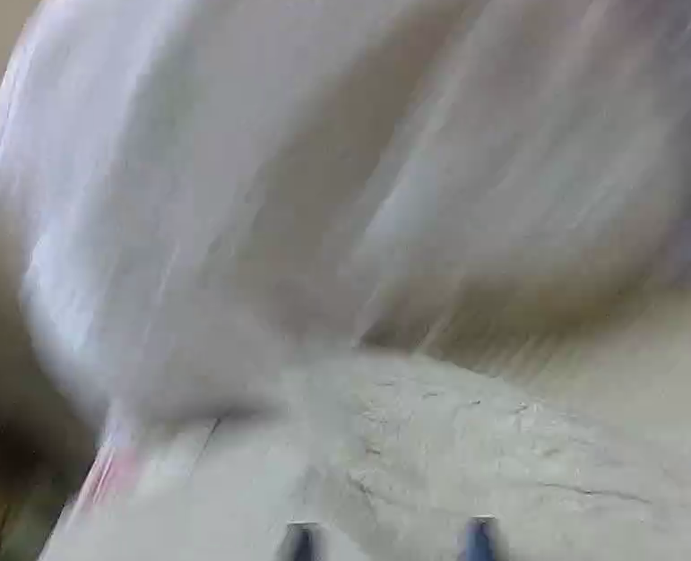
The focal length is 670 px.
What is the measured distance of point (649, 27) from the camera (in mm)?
247

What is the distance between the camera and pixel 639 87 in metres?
0.254

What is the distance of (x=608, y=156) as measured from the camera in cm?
26.5

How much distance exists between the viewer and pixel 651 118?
0.844ft

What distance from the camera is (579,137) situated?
0.877 ft

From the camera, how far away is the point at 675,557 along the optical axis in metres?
0.172

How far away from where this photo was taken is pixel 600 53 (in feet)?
0.827

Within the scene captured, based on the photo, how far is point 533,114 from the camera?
270 millimetres

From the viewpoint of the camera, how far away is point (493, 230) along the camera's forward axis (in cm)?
29.3
